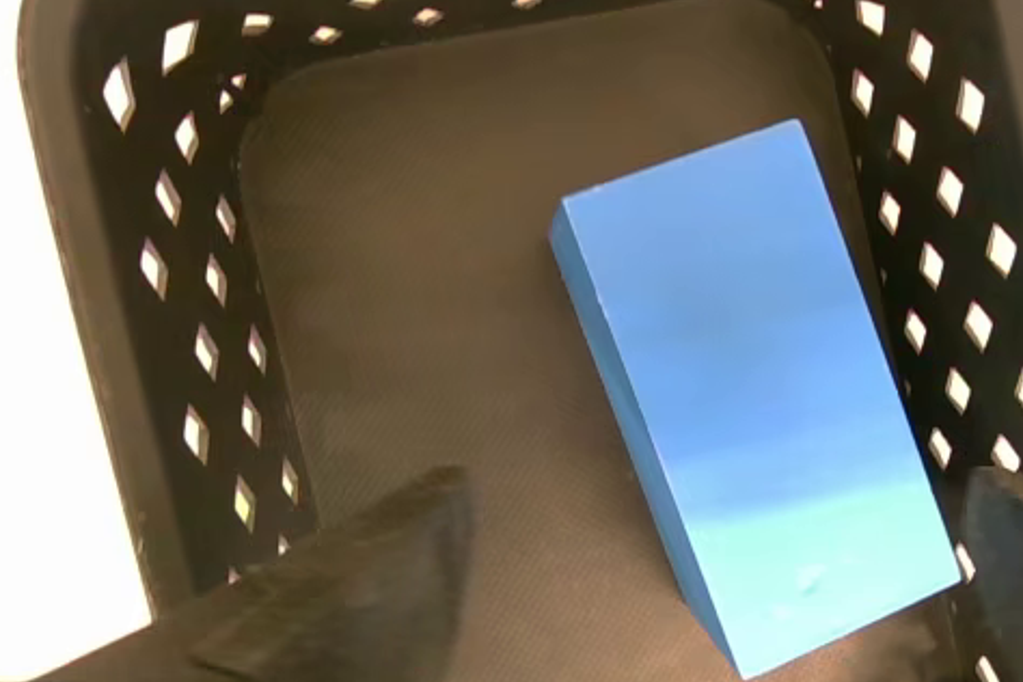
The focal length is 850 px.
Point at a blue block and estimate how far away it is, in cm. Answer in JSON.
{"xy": [715, 292], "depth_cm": 12.9}
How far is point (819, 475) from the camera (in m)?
0.13
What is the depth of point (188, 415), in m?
0.12
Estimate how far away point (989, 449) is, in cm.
15.2
